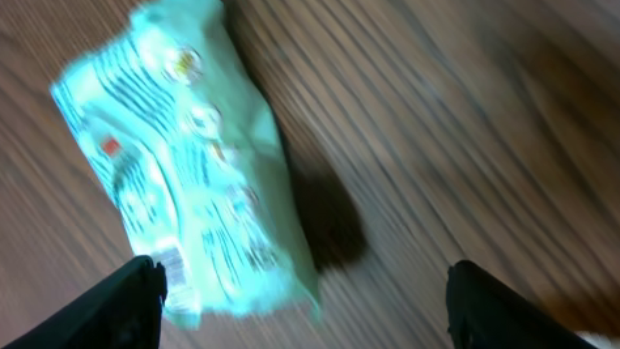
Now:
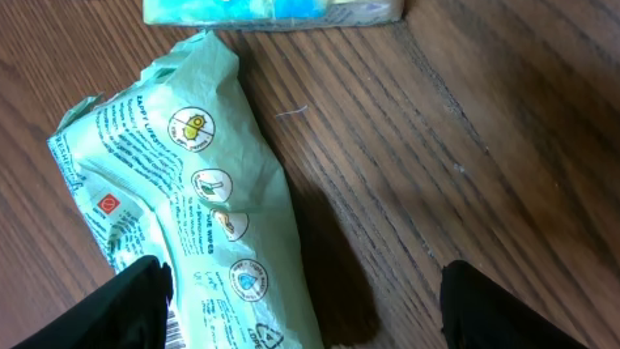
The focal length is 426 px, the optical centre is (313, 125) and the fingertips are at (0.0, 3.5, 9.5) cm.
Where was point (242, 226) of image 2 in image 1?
[234, 158]
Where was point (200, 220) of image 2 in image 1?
[195, 156]
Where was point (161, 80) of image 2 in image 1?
[151, 23]
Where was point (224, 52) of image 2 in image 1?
out of view
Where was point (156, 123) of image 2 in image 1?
[149, 64]
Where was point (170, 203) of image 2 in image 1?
[167, 143]
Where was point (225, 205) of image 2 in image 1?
[217, 140]
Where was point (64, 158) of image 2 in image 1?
[67, 104]
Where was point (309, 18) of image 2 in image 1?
out of view
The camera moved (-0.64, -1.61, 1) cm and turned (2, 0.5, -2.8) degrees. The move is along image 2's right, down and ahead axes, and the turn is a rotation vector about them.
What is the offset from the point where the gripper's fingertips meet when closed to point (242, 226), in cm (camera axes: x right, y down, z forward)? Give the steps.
In image 1: (234, 158)
Lens distortion: small
Without the rotation = (234, 158) rotated by (-2, -0.5, 2.8) degrees = (228, 169)
Disparity in y = 169 − 226 = -57 px
Pixels from centre = 169 − 125 = 44 px
Depth = (focal length × move down − pixels from centre × move ahead) / disparity = (426 × (-1.61) − 44 × 1) / (-57) = (-685.86 − 44) / (-57) = -729.86 / (-57) = 12.8 cm
Right of the camera = (x − centre x) × depth / focal length = (242 − 313) × 12.8 / 426 = -2.1 cm
Down from the camera = (y − centre y) × depth / focal length = (226 − 125) × 12.8 / 426 = 3.0 cm
Offset = (right, down, depth) − fingertips = (-2.1, 3.0, 12.8) − (0.0, 3.5, 9.5) = (-2.1, -0.5, 3.3) cm
Is that point where the fingertips would close? no
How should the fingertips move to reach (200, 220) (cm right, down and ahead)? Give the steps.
In image 1: (195, 156)
Lens distortion: small
Without the rotation = (195, 156) rotated by (-2, -0.5, 2.8) degrees = (189, 165)
Disparity in y = 165 − 220 = -55 px
Pixels from centre = 165 − 125 = 40 px
Depth = (focal length × move down − pixels from centre × move ahead) / disparity = (426 × (-1.61) − 40 × 1) / (-55) = (-685.86 − 40) / (-55) = -725.86 / (-55) = 13.2 cm
Right of the camera = (x − centre x) × depth / focal length = (200 − 313) × 13.2 / 426 = -3.5 cm
Down from the camera = (y − centre y) × depth / focal length = (220 − 125) × 13.2 / 426 = 2.9 cm
Offset = (right, down, depth) − fingertips = (-3.5, 2.9, 13.2) − (0.0, 3.5, 9.5) = (-3.5, -0.6, 3.7) cm
Is that point where the fingertips would close? no
